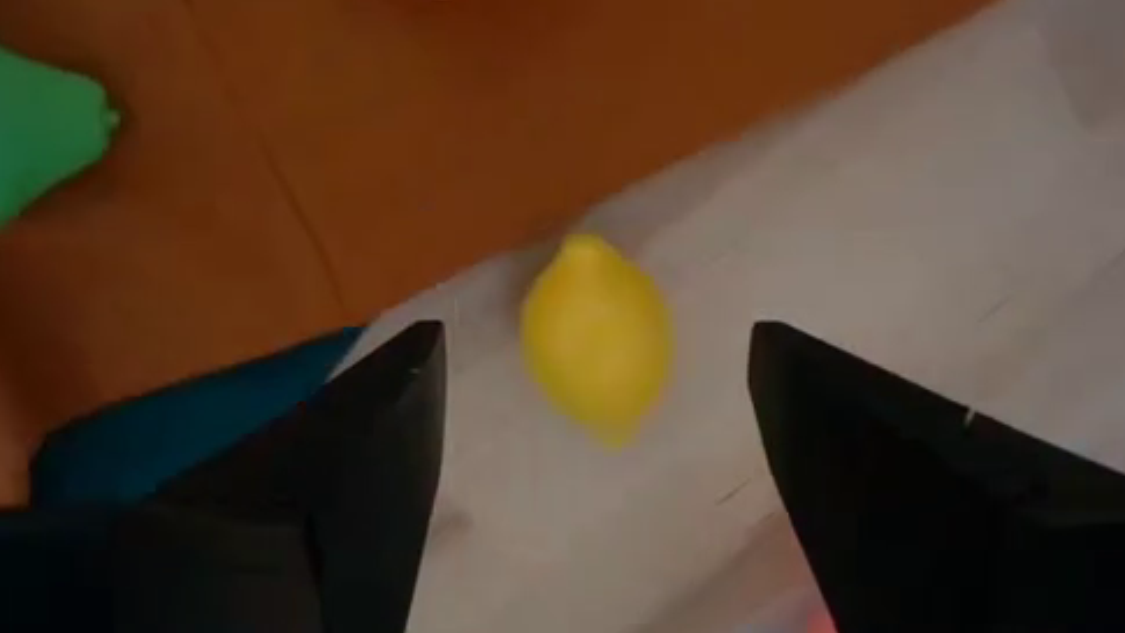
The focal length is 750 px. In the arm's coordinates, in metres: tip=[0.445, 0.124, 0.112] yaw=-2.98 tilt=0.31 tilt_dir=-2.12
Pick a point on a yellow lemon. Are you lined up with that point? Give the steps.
Yellow lemon: at (592, 325)
Spot straight below the gripper: (490, 255)
Gap right in the picture ≈ 0.021 m
Gap up in the picture ≈ -0.015 m
Picture right, in the arm's axes = (cos(yaw), sin(yaw)) = (cos(-2.98), sin(-2.98)) = (-0.987, -0.161)
Picture up, in the arm's axes = (-sin(yaw), cos(yaw)) = (0.161, -0.987)
Move = gap right × picture right + gap up × picture up = 0.021 × (-0.987, -0.161) + (-0.015) × (0.161, -0.987) = (-0.023, 0.011) m
Goal = tip + move = (0.445, 0.124) + (-0.023, 0.011) = (0.422, 0.135) m
Distance to move = √((-0.023)² + 0.011²) = 0.025 m
Lined up (within 0.02 m)? 0.025 ≥ 0.02, so no
